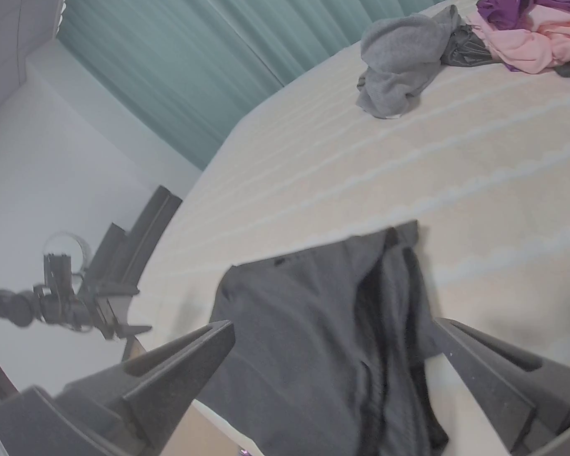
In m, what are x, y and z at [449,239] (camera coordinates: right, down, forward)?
(0.137, 0.011, 0.149)

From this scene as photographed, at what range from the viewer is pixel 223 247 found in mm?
455

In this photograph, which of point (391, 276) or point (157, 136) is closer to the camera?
point (391, 276)

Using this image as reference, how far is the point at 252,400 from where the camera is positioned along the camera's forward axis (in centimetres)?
18.8

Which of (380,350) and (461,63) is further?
(461,63)

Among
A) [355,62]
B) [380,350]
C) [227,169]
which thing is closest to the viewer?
[380,350]

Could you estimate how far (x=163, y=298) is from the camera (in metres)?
0.575

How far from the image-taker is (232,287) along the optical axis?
1.040 feet

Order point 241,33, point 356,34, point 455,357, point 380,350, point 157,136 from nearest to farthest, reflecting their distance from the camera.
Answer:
1. point 455,357
2. point 380,350
3. point 356,34
4. point 241,33
5. point 157,136

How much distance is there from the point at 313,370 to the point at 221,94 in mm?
2073

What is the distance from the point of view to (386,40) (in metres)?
0.261

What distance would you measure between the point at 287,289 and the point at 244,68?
1788mm

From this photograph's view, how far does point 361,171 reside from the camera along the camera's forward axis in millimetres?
275

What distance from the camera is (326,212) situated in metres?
0.282

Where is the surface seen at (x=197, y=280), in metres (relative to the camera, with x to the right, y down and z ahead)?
(-0.193, 0.113, 0.463)

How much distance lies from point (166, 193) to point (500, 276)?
2764mm

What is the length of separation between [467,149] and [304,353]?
0.876 feet

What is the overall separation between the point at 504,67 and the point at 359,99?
0.256 meters

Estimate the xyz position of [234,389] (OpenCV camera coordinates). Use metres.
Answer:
(-0.063, 0.180, 0.213)

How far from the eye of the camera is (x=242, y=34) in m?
1.204

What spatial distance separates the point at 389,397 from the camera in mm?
116

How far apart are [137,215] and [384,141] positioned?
2830 mm

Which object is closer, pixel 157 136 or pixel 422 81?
pixel 422 81
